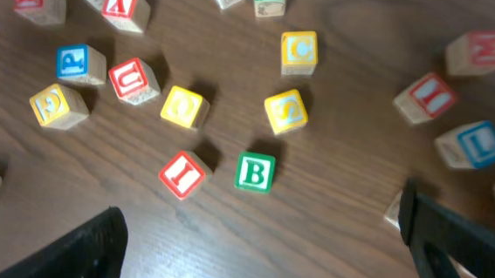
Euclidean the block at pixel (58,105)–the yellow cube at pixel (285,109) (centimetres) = 20.4
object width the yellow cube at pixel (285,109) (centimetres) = 3.0
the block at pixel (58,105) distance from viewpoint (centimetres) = 25.3
